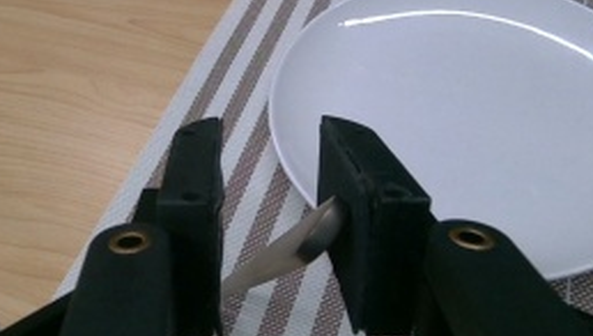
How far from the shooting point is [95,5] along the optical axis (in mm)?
369

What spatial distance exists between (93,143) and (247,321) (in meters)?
0.146

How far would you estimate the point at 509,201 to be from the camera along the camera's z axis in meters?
0.262

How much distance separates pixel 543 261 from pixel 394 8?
0.572 ft

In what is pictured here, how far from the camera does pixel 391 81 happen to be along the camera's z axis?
1.001 feet

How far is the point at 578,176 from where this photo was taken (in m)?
0.268

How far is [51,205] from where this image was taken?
275 millimetres

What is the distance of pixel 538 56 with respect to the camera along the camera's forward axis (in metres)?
0.307

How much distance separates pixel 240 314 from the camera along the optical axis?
239mm

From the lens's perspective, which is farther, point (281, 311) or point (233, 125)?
point (233, 125)

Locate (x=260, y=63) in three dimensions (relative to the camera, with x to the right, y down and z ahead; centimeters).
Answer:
(-2.4, -6.9, 32.4)

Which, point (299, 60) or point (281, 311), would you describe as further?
point (299, 60)

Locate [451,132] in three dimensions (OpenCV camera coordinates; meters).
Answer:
(0.083, -0.020, 0.285)

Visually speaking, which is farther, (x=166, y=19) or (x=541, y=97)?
(x=166, y=19)

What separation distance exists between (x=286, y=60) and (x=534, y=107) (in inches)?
5.47

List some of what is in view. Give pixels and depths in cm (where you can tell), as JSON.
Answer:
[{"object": "plate", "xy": [488, 100], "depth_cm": 29.5}, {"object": "handle", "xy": [283, 254]}]

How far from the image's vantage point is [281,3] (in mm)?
354

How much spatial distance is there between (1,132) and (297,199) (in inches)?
7.95
